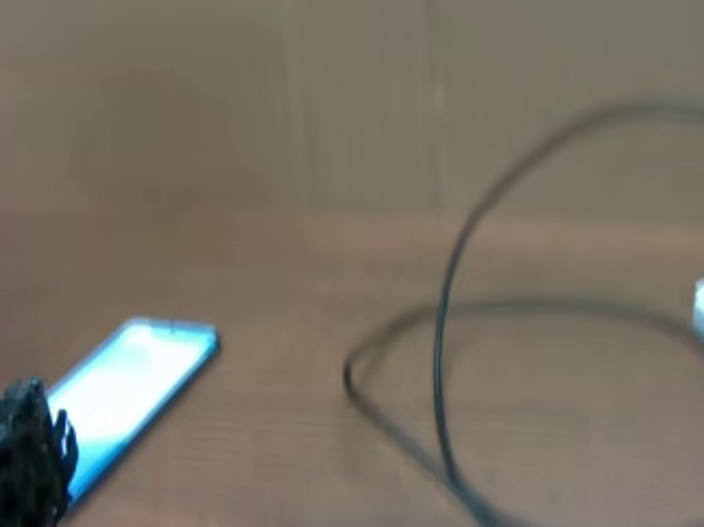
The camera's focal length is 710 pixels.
the phone at (131, 375) depth from viewpoint: 17.3 inches
required lateral move for the phone at (131, 375): left
